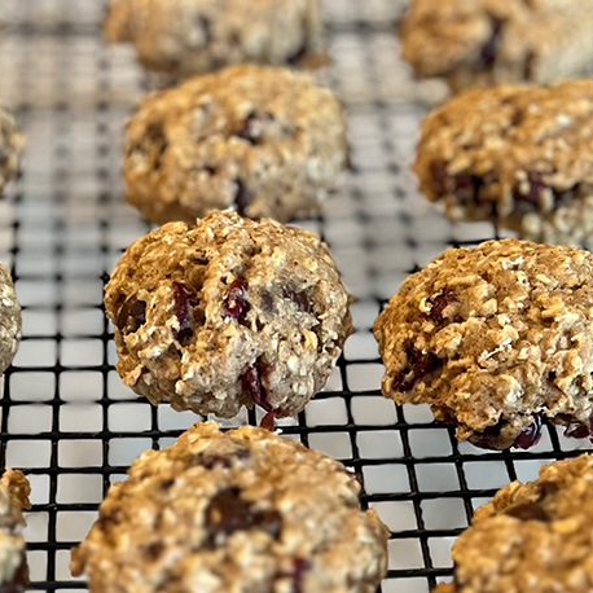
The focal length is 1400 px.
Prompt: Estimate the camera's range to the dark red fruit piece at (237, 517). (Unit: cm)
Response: Roughly 23.4 centimeters

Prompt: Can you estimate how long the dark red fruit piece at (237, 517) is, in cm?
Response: Roughly 1.3 centimeters

